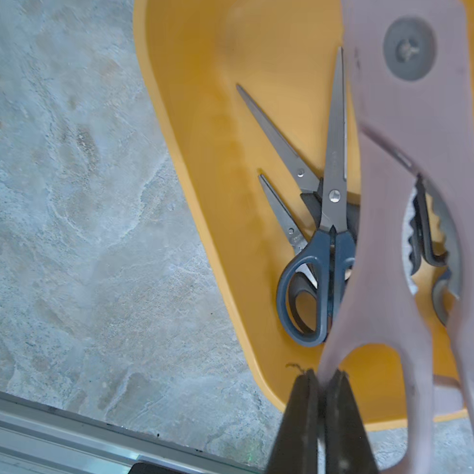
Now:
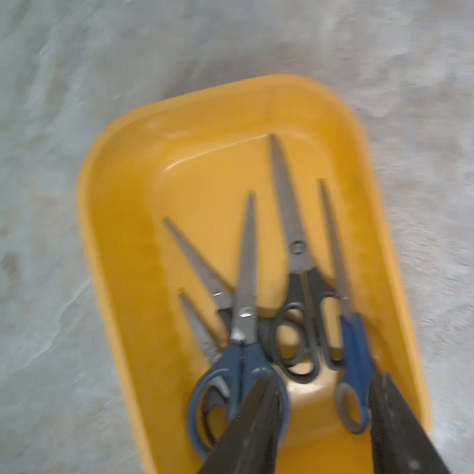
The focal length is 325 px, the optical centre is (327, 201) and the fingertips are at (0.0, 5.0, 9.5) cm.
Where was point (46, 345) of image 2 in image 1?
[133, 223]
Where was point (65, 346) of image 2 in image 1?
[150, 224]
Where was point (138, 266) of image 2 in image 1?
[213, 140]
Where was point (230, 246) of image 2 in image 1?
[314, 120]
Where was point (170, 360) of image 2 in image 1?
[255, 243]
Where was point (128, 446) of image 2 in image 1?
[220, 320]
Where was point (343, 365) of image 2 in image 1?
[443, 262]
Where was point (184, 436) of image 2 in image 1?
[275, 316]
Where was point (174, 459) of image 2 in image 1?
[267, 337]
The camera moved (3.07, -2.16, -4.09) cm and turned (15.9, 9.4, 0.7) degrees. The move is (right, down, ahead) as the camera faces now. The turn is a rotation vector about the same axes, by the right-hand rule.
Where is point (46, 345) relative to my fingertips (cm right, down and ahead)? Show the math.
In image 1: (133, 223)
Lens distortion: small, but non-square pixels can throw off triangulation
Estimated depth ~ 23.1 cm
Right of the camera ~ -20.0 cm
Down from the camera ~ 9.5 cm
Offset = (right, down, depth) - fingertips = (-20.0, 9.5, 23.1) - (0.0, 5.0, 9.5) = (-20.0, 4.5, 13.6) cm
Would the fingertips close on that exact spot? no
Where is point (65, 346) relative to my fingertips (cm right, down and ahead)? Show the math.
In image 1: (150, 224)
Lens distortion: small, but non-square pixels can throw off triangulation
Estimated depth ~ 23.2 cm
Right of the camera ~ -18.7 cm
Down from the camera ~ 9.6 cm
Offset = (right, down, depth) - fingertips = (-18.7, 9.6, 23.2) - (0.0, 5.0, 9.5) = (-18.7, 4.6, 13.7) cm
Would the fingertips close on that exact spot? no
